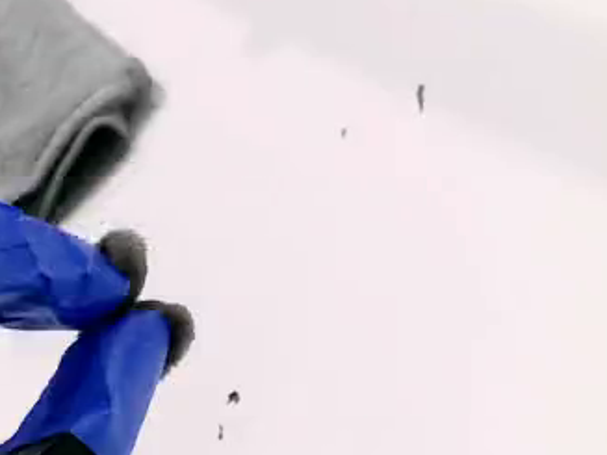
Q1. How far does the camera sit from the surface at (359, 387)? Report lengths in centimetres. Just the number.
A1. 17.5

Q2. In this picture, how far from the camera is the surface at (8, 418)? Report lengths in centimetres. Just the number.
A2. 25.2

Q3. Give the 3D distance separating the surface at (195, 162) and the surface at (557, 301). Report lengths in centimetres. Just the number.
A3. 12.8

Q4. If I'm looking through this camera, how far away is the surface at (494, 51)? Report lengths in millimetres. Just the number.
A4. 196

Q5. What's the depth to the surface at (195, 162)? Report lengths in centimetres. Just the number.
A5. 25.3

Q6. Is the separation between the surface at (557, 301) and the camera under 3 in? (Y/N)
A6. N.

